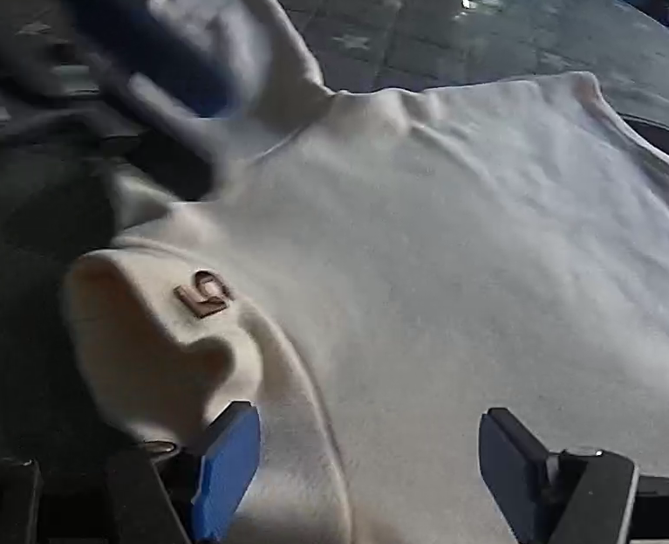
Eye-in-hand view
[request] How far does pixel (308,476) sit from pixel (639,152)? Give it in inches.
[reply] 11.5 inches.
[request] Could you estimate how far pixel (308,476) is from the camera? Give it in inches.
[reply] 6.5 inches.
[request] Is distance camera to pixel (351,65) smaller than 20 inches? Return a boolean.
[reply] True
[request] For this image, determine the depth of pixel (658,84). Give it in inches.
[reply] 18.3 inches.
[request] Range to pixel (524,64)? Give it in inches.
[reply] 16.6 inches.
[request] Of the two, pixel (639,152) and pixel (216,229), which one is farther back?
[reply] Pixel (639,152).
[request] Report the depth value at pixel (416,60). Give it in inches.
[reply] 15.2 inches.
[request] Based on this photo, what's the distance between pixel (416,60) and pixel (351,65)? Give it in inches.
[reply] 1.9 inches.
